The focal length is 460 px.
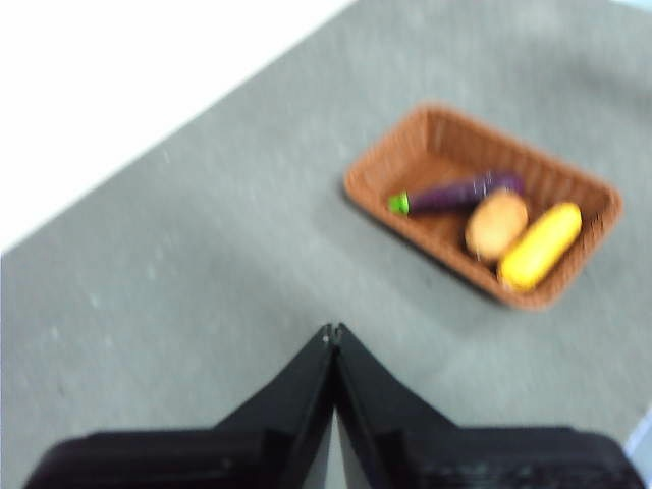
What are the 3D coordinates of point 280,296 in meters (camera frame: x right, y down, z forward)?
(-0.070, 0.068, 0.606)

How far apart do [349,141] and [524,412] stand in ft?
1.529

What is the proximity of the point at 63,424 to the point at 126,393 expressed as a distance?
80 millimetres

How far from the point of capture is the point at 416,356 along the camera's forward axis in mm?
534

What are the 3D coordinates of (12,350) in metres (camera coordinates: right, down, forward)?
(-0.432, 0.142, 0.625)

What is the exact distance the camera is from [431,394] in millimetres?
509

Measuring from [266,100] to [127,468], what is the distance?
0.841m

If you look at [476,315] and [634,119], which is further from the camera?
[634,119]

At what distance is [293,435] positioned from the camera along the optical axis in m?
0.075

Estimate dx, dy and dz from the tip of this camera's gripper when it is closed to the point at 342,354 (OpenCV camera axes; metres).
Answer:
(0.002, -0.001, -0.024)

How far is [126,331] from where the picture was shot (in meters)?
0.614

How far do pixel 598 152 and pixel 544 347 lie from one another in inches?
12.46

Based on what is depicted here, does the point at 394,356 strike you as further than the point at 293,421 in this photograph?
Yes

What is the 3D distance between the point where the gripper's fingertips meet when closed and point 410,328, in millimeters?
435

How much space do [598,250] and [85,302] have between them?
684 millimetres

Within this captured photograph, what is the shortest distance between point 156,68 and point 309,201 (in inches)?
12.92

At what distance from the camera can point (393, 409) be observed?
0.084 metres

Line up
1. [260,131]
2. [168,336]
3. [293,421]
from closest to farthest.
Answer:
[293,421] < [168,336] < [260,131]

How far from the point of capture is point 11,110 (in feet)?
2.036

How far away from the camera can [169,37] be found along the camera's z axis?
0.723 meters

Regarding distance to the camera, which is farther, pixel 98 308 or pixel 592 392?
pixel 98 308

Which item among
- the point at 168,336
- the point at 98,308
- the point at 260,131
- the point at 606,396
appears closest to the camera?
the point at 606,396

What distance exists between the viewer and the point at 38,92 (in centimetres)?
63.1

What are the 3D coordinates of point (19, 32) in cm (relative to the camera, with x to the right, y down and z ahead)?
(-39.2, -26.7, 57.6)

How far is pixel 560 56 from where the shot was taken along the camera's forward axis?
2.557 ft

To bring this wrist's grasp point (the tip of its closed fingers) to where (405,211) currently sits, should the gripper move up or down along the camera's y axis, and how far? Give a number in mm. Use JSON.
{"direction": "up", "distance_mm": 72}

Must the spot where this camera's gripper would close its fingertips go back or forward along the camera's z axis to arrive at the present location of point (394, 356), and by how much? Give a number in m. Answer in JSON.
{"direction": "forward", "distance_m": 0.404}
